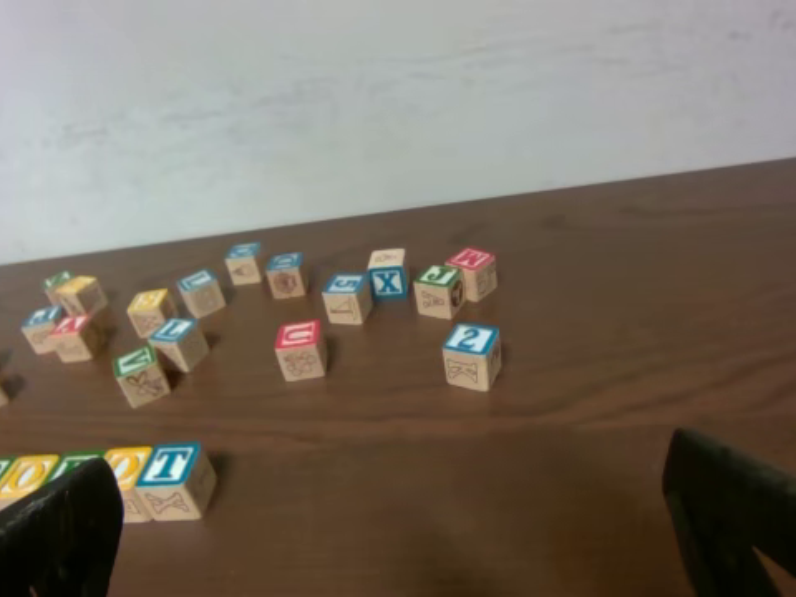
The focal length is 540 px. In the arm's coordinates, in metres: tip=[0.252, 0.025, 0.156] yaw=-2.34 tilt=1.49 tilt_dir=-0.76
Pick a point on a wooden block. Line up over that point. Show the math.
Wooden block: at (473, 342)
Going straight down, the gripper lands: below the image
Offset right in the image ~ 0.043 m
Offset up in the image ~ 0.219 m
Image right, in the arm's axes = (cos(yaw), sin(yaw)) = (cos(-2.34), sin(-2.34)) = (-0.696, -0.718)
Image up, in the arm's axes = (-sin(yaw), cos(yaw)) = (0.718, -0.696)
Move = offset right * image right + offset up * image up = 0.043 * (-0.696, -0.718) + 0.219 * (0.718, -0.696) = (0.127, -0.183) m
Target = tip + move = (0.252, 0.025) + (0.127, -0.183) = (0.379, -0.158) m
Distance to move = sqrt(0.127**2 + (-0.183)**2) = 0.223 m
Lined up before the move (within 0.02 m)? 0.223 >= 0.02, so no
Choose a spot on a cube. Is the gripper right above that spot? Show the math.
Cube: at (300, 340)
Going straight down, the gripper lands: below the image
Offset right in the image ~ -0.074 m
Offset up in the image ~ 0.250 m
Image right, in the arm's axes = (cos(yaw), sin(yaw)) = (cos(-2.34), sin(-2.34)) = (-0.696, -0.718)
Image up, in the arm's axes = (-sin(yaw), cos(yaw)) = (0.718, -0.696)
Move = offset right * image right + offset up * image up = -0.074 * (-0.696, -0.718) + 0.250 * (0.718, -0.696) = (0.231, -0.121) m
Target = tip + move = (0.252, 0.025) + (0.231, -0.121) = (0.483, -0.096) m
Distance to move = sqrt(0.231**2 + (-0.121)**2) = 0.261 m
Lined up (within 0.02 m)? 0.261 >= 0.02, so no
